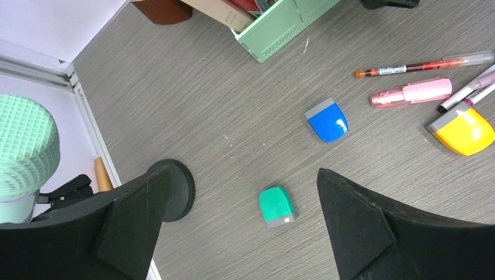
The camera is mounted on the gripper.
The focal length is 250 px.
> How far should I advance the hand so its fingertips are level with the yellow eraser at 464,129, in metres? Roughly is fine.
0.10
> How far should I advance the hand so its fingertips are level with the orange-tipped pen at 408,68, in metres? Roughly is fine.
0.19
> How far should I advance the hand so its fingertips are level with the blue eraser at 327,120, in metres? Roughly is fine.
0.15
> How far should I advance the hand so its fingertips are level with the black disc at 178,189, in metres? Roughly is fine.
0.13
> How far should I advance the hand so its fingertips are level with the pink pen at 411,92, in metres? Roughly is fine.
0.16
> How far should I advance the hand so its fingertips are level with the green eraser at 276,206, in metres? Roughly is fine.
0.07
